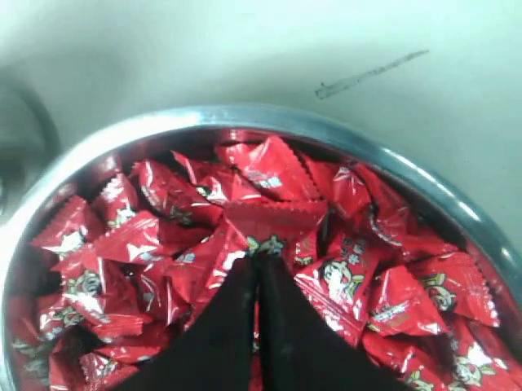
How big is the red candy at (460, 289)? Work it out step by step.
Actual size ≈ 2.9 cm
Edge pixels: (435, 256), (486, 324)
Apparent size = √((486 - 435)² + (324 - 256)²) = 85 px
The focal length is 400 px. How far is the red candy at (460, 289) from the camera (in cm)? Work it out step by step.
Depth = focal length × actual size / apparent size = 400 × 2.9 / 85 = 13.6 cm
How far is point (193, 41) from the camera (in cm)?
16.6
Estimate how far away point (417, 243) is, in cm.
14.2
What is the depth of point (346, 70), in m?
0.155
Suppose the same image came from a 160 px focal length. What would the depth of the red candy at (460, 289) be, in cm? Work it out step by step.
Depth = focal length × actual size / apparent size = 160 × 2.9 / 85 = 5.5 cm
